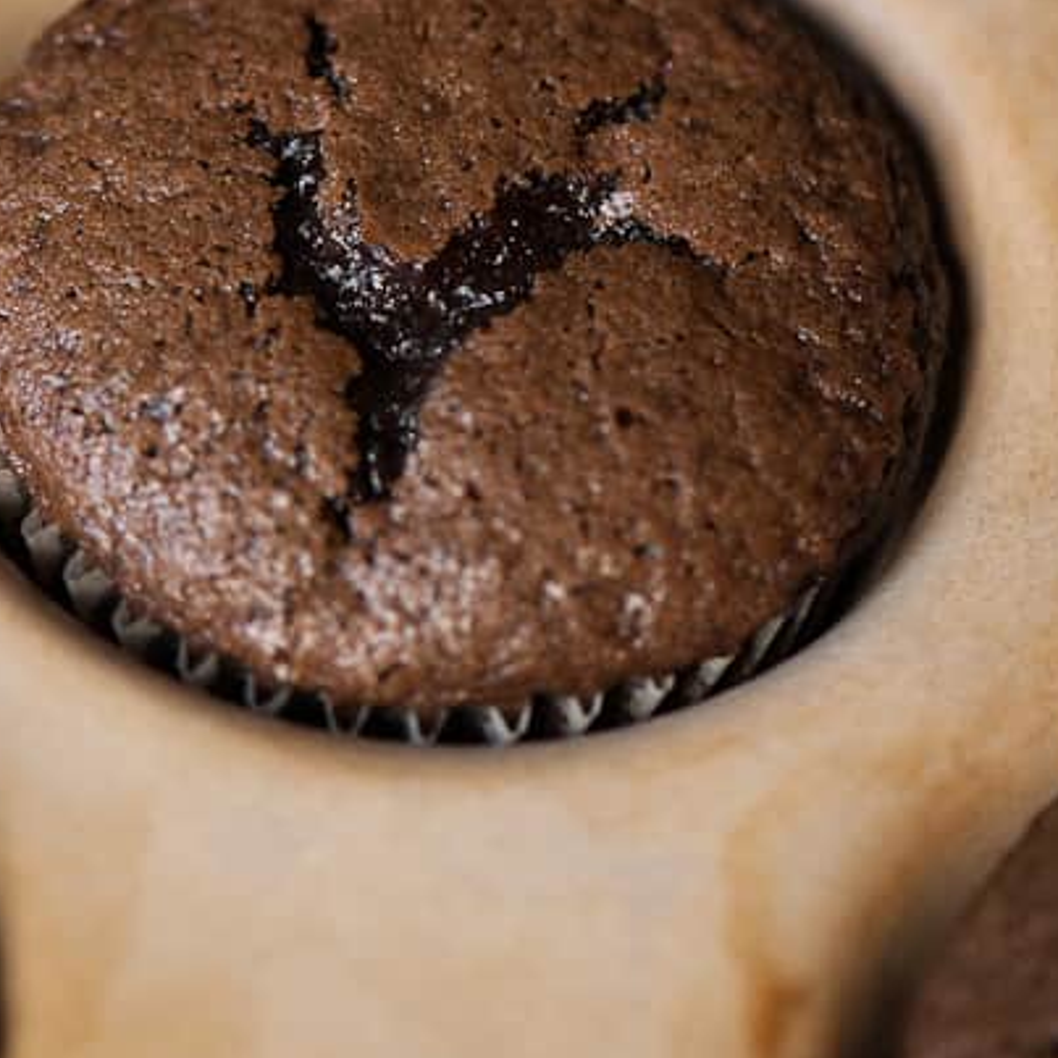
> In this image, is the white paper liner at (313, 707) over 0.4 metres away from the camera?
no
